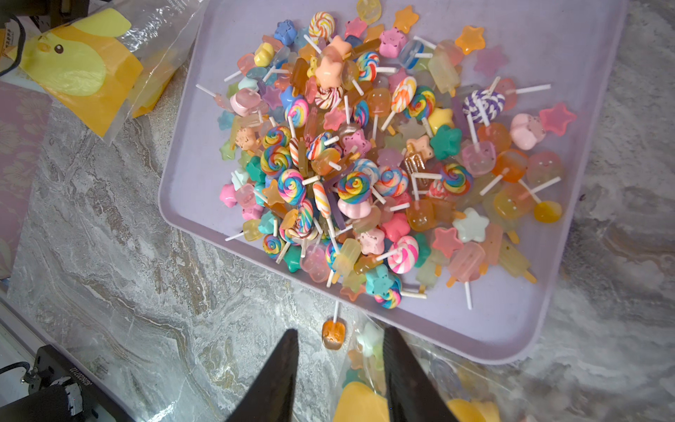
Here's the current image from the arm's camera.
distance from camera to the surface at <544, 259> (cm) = 16.3
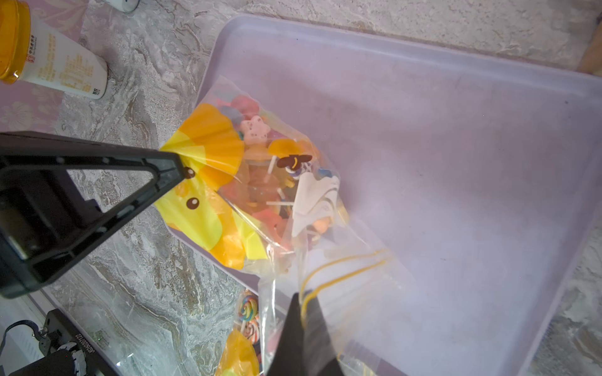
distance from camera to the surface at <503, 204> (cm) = 17.0
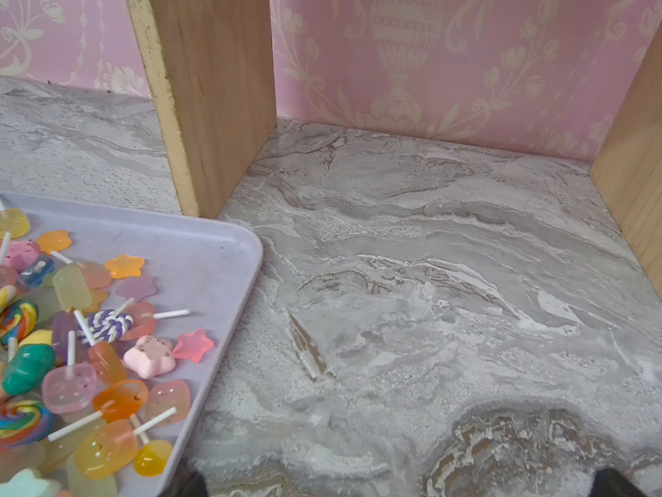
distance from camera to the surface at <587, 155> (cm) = 49.0
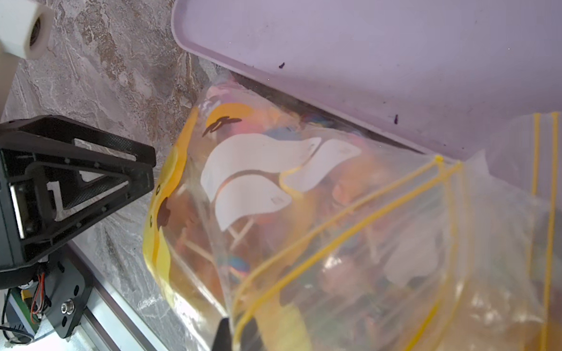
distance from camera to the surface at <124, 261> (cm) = 29.7
